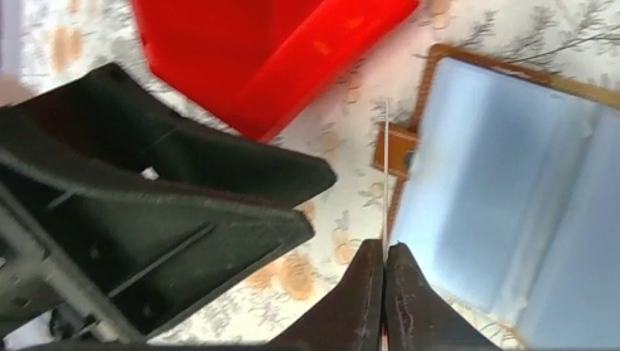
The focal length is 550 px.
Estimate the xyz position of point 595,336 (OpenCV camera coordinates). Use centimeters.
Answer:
(9.4, 5.3, 16.7)

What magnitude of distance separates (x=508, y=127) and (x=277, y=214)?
0.093m

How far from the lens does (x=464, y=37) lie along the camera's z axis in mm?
232

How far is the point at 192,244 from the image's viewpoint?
21.3cm

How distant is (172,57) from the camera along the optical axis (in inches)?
10.89

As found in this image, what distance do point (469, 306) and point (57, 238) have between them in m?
0.159

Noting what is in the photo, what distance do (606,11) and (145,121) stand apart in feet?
0.642

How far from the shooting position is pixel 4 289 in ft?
0.821

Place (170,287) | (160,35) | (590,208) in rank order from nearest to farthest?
(590,208), (170,287), (160,35)

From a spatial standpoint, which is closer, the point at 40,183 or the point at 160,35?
the point at 40,183

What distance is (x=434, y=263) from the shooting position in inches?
8.92

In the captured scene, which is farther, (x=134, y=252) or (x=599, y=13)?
(x=134, y=252)

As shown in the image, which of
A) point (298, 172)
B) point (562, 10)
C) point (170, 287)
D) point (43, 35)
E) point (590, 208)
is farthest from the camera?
point (43, 35)

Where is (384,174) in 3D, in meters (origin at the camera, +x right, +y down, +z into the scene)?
(0.038, -0.001, 0.268)

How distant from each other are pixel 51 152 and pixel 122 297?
0.193ft

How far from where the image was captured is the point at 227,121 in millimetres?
285

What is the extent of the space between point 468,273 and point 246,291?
0.588 feet

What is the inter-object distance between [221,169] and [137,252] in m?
0.055

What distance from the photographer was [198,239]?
0.212 meters

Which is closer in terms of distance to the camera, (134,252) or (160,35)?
(134,252)

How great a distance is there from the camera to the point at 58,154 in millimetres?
210

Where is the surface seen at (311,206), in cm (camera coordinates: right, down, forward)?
(0.2, 1.8, 30.8)

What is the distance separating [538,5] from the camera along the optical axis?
206mm
